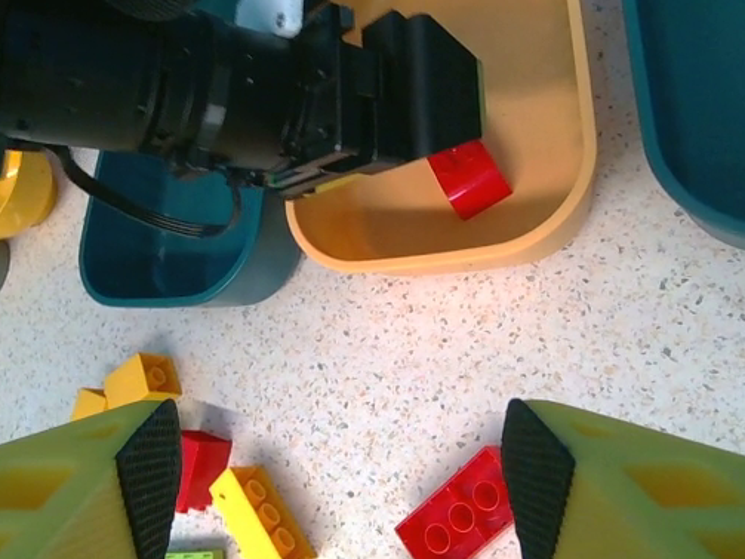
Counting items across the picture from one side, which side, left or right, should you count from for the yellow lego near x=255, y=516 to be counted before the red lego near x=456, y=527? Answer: left
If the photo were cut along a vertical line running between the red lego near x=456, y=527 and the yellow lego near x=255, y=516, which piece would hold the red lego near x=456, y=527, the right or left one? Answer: right
